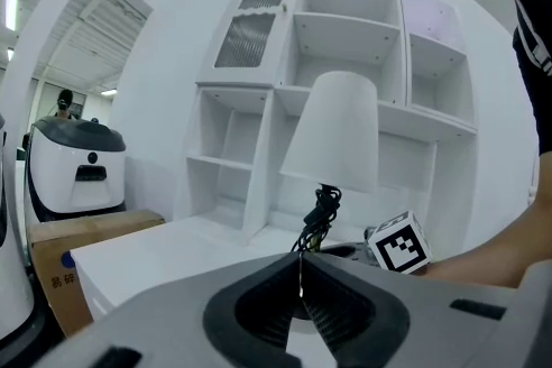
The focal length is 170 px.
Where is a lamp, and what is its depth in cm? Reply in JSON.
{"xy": [332, 137], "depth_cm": 21.8}
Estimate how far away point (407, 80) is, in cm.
43.7
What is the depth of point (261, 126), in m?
0.484
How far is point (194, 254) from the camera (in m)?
0.388
